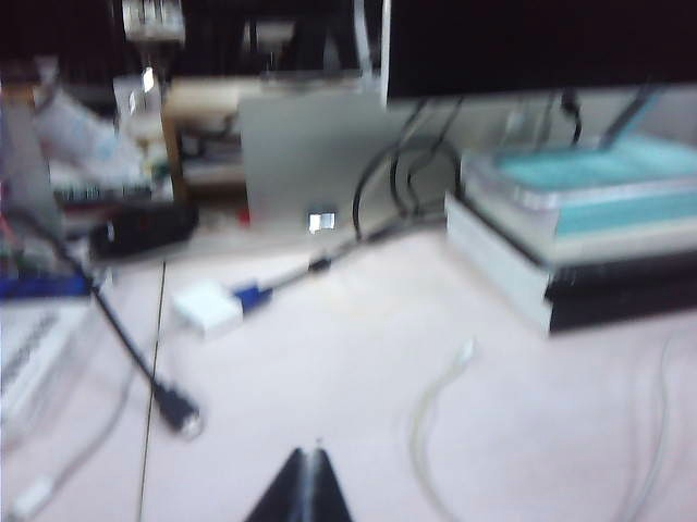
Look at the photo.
From the lens, pixel (229, 289) is about 0.478 m away.
Relative to the camera, pixel (126, 311) sits at a depth of 0.445 m.
Pixel (19, 230) sits 0.488 m from the camera.
With pixel (129, 315) set to zero depth, pixel (113, 264) sits at 0.072 m.
From the lens, pixel (584, 481) is about 0.296 m away.
From where the picture was taken, pixel (420, 277) is about 0.500 m away.
